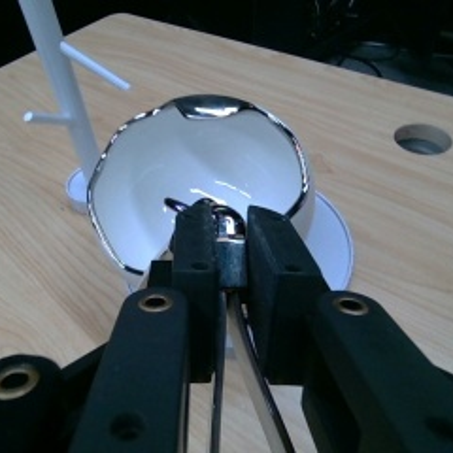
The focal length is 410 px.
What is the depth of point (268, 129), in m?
0.245
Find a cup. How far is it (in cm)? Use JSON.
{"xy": [202, 148], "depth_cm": 29.8}
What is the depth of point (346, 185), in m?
0.351
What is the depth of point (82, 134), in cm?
32.6
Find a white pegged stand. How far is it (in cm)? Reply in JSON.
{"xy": [55, 51], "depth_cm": 27.9}
